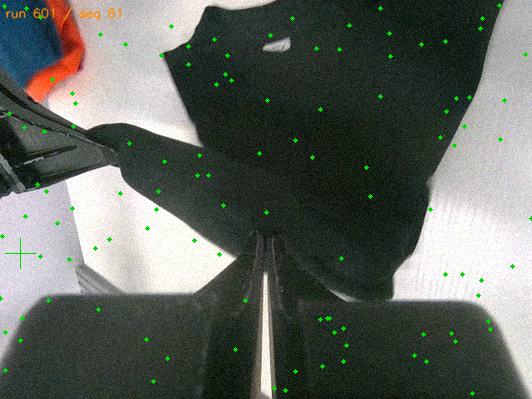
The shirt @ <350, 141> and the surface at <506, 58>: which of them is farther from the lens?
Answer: the shirt @ <350, 141>
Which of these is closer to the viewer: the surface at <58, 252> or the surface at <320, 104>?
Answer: the surface at <320, 104>
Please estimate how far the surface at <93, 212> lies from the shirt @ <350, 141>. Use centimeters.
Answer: 56.8 cm
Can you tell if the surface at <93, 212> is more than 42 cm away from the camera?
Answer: yes
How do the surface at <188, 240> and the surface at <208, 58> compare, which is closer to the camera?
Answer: the surface at <208, 58>
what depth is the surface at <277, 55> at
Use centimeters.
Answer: 30.1 cm
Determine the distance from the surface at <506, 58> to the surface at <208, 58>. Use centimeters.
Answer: 27.0 cm
